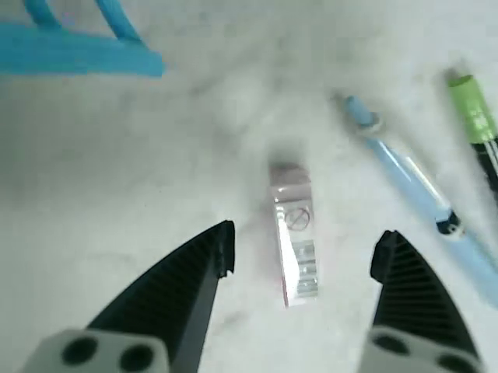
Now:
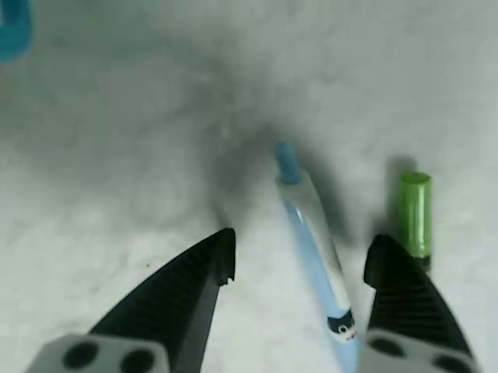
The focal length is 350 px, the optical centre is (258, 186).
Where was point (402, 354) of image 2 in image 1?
on the gripper
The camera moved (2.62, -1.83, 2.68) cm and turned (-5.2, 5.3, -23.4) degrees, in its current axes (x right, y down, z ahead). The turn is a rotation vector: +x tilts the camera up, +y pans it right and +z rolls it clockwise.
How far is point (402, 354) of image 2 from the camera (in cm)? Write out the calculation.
Same point in image 1: it moves with the camera, so can't triangulate
Depth ≈ 7.4 cm
